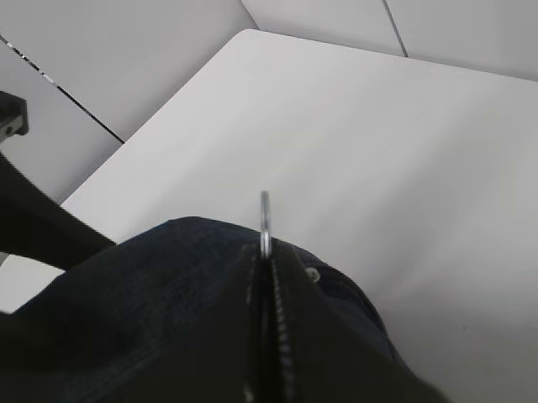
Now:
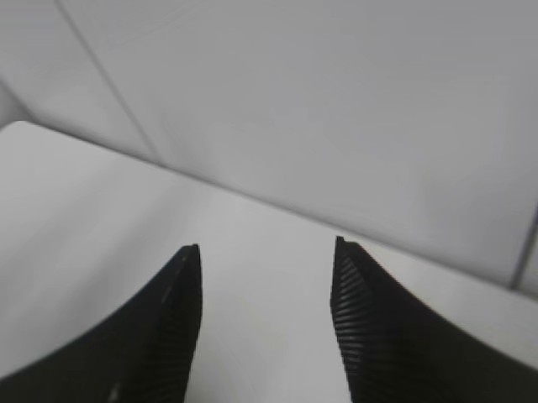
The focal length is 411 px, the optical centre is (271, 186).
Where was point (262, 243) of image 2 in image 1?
[517, 158]
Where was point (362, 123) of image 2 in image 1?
out of view
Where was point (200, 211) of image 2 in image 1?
[422, 118]
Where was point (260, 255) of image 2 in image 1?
[513, 172]
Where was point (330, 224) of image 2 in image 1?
out of view
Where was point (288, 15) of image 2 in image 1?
out of view
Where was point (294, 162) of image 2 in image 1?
out of view
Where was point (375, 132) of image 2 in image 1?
out of view
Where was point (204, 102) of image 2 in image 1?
out of view
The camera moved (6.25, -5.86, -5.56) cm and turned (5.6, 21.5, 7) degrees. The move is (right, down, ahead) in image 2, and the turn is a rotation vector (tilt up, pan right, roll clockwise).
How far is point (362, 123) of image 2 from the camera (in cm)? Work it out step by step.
In image 1: out of view, so can't triangulate
Depth by eye ≈ 29.4 cm
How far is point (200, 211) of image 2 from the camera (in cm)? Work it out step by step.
In image 1: (422, 118)
Lens distortion: small
With the camera's turn undone = (422, 118) rotated by (-5.6, -21.5, -7) degrees = (255, 154)
Parallax in y = 154 − 211 = -57 px
Pixels from centre = 154 − 186 = -32 px
Depth = (focal length × move down − pixels from centre × move ahead) ÷ parallax = (411 × (-5.86) − (-32) × (-5.56)) ÷ (-57) = (-2408.46 − 177.92) ÷ (-57) = -2586.38 ÷ (-57) = 45.4 cm
